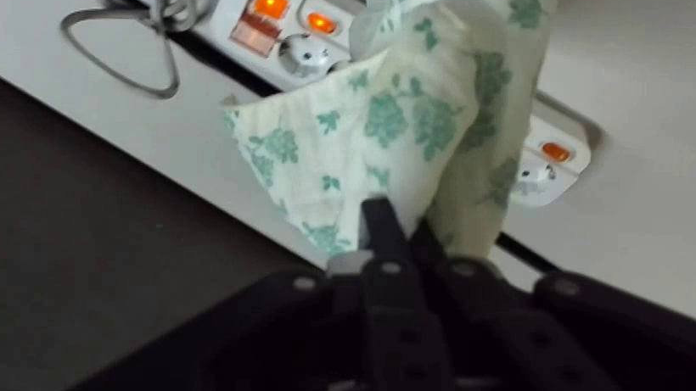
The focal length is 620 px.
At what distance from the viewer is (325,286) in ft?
0.402

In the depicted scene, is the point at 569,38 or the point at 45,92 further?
the point at 45,92

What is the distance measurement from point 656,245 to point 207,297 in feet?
1.406

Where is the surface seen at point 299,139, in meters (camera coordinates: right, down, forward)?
(-0.016, -0.018, 0.197)

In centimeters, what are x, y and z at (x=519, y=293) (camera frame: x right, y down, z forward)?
(3.4, 2.0, 13.1)

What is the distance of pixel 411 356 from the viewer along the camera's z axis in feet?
0.314

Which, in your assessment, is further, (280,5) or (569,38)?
(569,38)

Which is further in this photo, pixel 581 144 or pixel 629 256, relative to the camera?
pixel 629 256

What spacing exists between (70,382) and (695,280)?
1.896 feet

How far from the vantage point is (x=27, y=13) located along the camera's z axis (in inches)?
21.62

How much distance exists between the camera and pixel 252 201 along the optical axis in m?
0.657

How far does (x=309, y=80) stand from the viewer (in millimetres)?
495

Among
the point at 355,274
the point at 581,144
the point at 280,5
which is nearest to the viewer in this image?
the point at 355,274

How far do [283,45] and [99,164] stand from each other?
27.0 cm

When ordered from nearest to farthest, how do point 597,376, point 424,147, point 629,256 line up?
point 597,376 < point 424,147 < point 629,256

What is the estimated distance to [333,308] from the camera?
0.123m

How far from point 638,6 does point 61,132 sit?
53.4 centimetres

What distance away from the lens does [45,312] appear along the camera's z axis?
526 millimetres

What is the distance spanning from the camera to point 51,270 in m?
0.547

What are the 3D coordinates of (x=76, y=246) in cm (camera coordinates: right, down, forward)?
(-25.8, 4.9, 57.1)

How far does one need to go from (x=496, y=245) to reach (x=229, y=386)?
573 millimetres

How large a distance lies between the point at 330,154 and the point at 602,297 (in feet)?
0.307

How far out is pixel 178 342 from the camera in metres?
0.101
